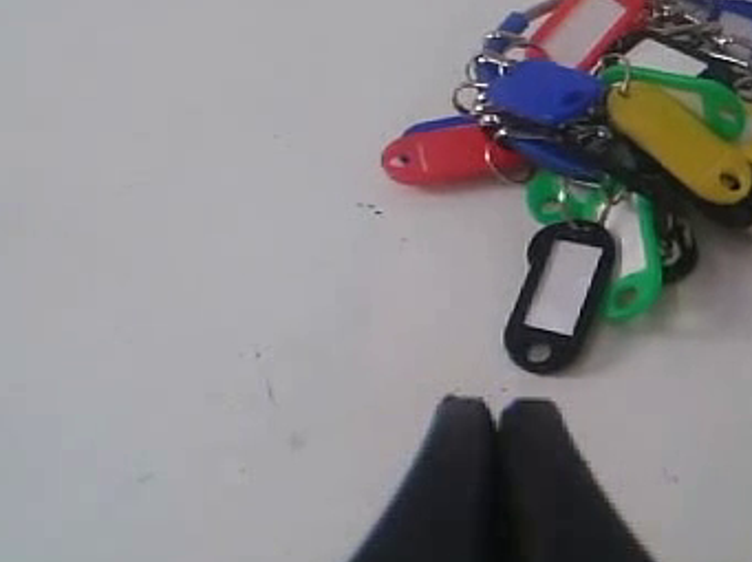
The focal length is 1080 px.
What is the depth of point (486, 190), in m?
0.314
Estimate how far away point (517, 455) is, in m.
0.100
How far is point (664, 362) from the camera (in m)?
0.269
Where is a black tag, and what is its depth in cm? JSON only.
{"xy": [570, 254], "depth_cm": 28.3}
